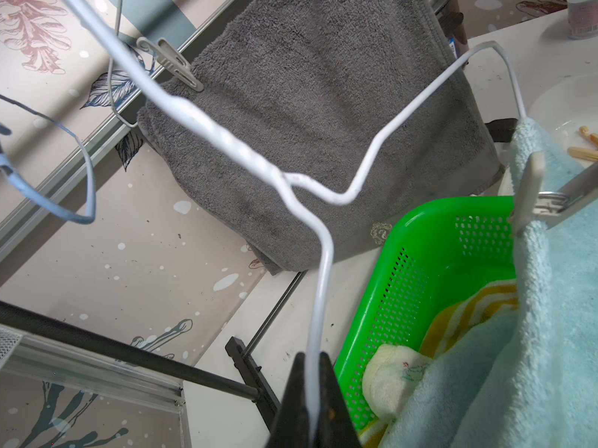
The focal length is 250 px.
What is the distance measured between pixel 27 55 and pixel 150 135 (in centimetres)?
27.6

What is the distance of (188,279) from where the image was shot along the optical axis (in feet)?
2.000

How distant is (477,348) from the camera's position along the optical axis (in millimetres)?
209

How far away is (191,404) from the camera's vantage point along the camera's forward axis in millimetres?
546

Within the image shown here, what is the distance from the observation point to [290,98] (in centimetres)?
31.1

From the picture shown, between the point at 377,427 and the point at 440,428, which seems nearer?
the point at 440,428

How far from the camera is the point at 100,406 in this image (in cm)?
51.5

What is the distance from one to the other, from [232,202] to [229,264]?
0.285 metres

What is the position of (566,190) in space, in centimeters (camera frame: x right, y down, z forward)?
(13.2, -1.5, 11.8)

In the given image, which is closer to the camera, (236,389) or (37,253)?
(236,389)

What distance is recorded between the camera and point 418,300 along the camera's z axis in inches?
13.33

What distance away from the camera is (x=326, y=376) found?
3.14 inches

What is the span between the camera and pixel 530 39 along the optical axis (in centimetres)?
51.6

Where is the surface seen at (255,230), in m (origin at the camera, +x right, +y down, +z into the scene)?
(-0.073, 0.009, 0.434)

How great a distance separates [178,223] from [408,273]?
0.480 m

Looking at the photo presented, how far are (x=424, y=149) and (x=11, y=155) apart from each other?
2.107 feet

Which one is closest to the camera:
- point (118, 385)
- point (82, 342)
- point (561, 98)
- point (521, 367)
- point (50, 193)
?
point (521, 367)
